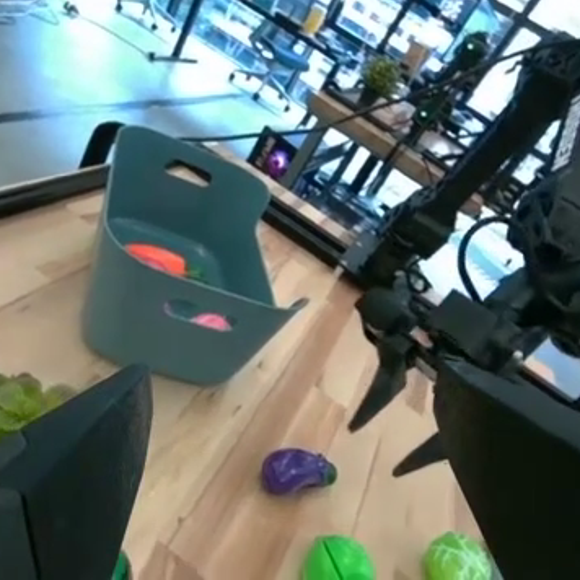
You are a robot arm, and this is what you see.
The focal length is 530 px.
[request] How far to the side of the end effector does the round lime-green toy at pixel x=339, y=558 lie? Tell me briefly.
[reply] 5.7 centimeters right, approximately.
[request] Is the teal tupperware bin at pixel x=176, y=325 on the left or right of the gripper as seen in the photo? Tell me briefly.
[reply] Left, judging by the image.
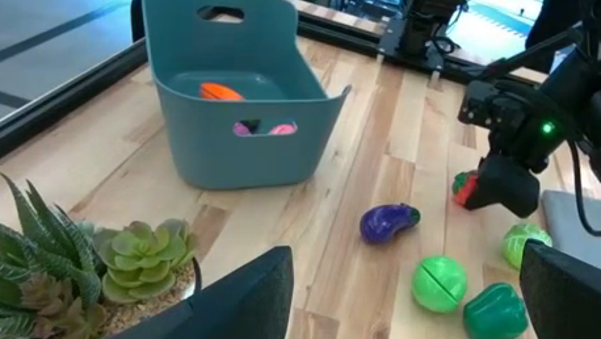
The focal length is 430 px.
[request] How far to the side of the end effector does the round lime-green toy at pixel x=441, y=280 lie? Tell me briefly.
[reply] 5.6 centimeters right, approximately.
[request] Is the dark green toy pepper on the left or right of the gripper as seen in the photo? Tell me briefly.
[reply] Right, judging by the image.
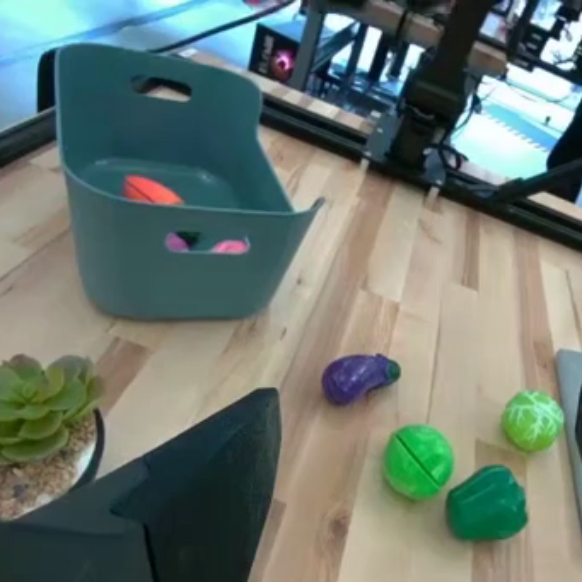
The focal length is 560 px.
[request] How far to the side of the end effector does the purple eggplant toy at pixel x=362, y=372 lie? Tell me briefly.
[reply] 2.0 centimeters left, approximately.
